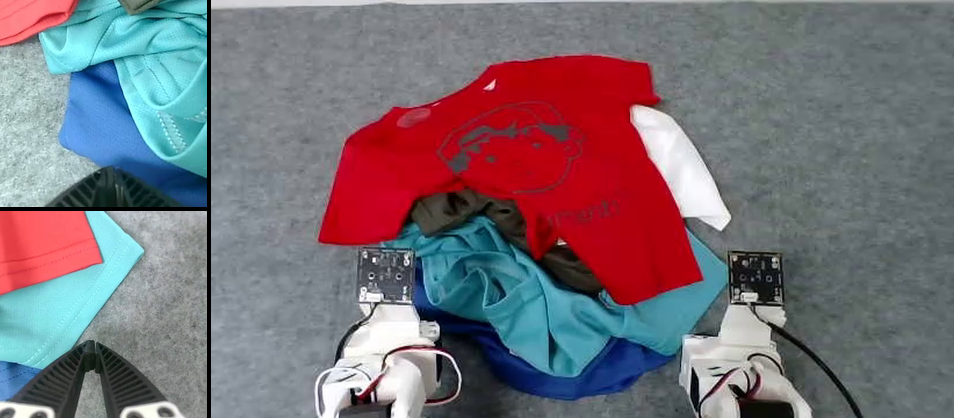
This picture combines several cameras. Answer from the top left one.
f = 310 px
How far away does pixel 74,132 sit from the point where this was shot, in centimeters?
15.0
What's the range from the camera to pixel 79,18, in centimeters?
15.7
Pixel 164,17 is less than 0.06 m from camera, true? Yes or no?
No
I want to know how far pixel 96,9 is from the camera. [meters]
0.158
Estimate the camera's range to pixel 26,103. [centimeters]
17.6
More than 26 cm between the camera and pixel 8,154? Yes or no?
No
